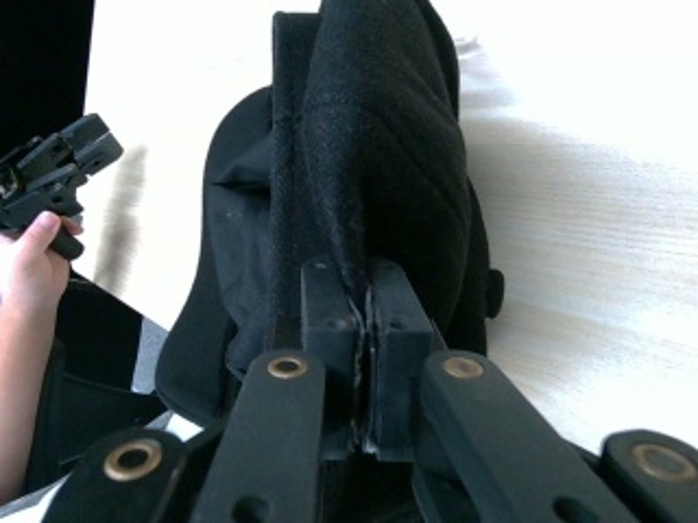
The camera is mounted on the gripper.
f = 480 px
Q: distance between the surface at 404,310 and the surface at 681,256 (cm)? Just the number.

15.0

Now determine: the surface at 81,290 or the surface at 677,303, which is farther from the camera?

surface at 81,290

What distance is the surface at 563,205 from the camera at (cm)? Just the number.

21.0

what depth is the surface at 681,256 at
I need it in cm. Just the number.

18.4

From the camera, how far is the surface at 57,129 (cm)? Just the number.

114.3

